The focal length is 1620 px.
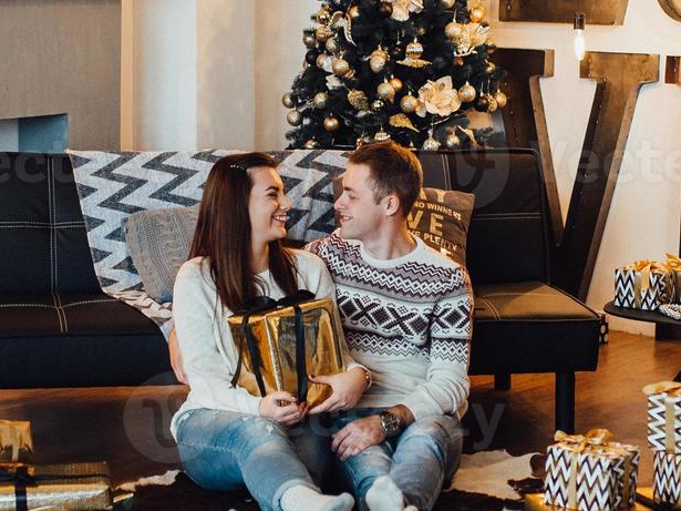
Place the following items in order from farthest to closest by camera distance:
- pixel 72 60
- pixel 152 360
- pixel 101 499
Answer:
pixel 72 60, pixel 152 360, pixel 101 499

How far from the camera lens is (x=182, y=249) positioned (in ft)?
15.5

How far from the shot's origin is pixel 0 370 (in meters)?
4.36

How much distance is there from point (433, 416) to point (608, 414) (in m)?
1.32

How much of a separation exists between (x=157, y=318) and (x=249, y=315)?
0.67 meters

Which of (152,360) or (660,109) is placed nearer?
(152,360)

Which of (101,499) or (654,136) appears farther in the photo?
(654,136)

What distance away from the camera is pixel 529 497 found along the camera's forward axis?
396 cm

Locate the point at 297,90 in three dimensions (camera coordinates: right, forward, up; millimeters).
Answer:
(-167, 6268, 639)

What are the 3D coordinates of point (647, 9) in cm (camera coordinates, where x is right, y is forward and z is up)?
(115, 617, 93)

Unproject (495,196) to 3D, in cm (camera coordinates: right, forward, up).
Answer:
(49, 516, 19)

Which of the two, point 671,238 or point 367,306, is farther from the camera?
point 671,238

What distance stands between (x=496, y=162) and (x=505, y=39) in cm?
144

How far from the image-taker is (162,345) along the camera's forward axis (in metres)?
4.43

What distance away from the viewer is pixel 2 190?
191 inches

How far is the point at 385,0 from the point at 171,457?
2186mm

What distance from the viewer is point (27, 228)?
4.85 metres

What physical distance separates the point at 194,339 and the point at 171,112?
8.92ft

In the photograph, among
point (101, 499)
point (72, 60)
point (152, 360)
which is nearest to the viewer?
point (101, 499)

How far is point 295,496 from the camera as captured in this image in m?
3.62

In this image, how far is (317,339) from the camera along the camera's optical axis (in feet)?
13.0

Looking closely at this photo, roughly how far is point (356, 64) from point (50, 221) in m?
1.68

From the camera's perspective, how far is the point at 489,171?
17.0 feet
